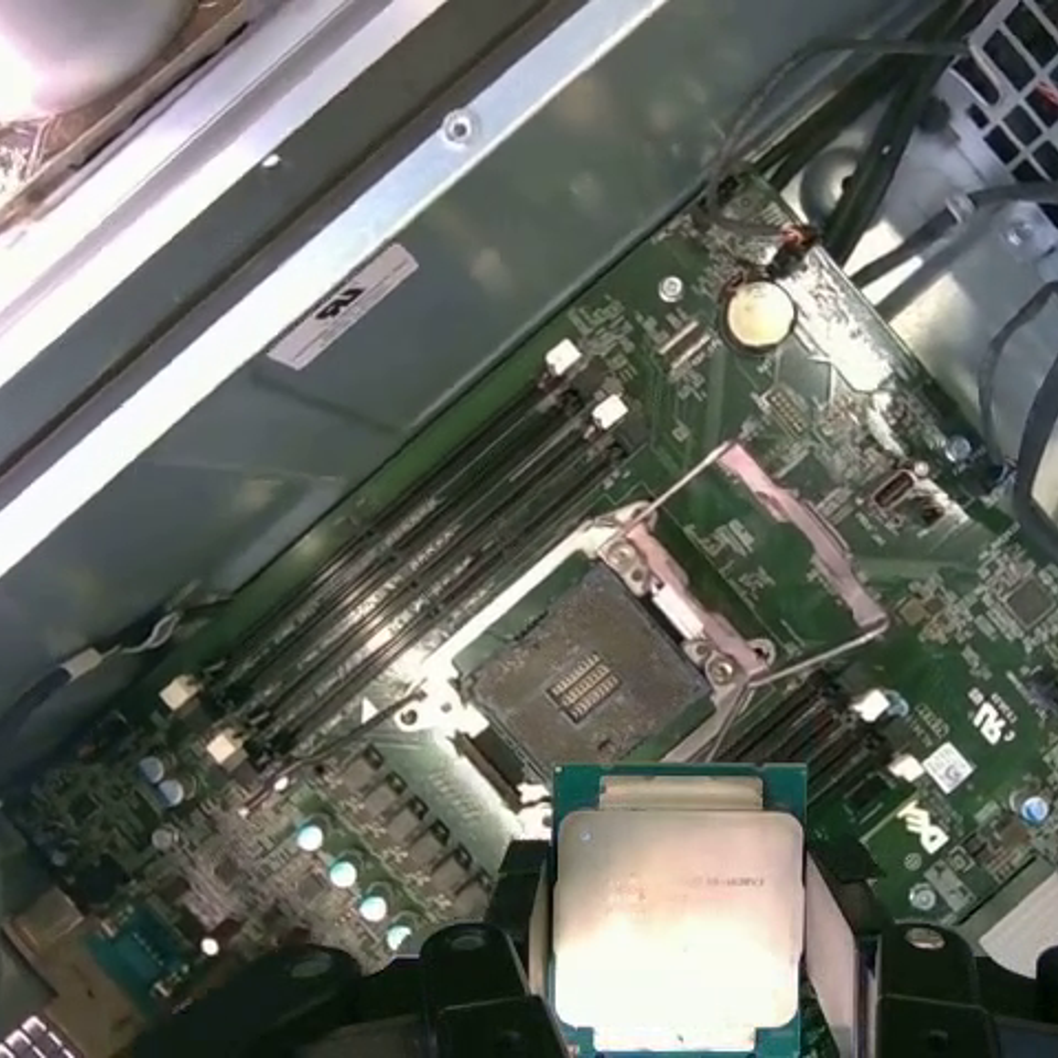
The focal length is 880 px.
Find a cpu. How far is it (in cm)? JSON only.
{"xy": [679, 909], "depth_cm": 15.0}
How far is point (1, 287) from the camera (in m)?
0.283
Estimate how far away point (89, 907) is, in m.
0.248
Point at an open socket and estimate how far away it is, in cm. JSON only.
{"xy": [580, 682], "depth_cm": 26.6}
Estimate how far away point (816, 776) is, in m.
0.268
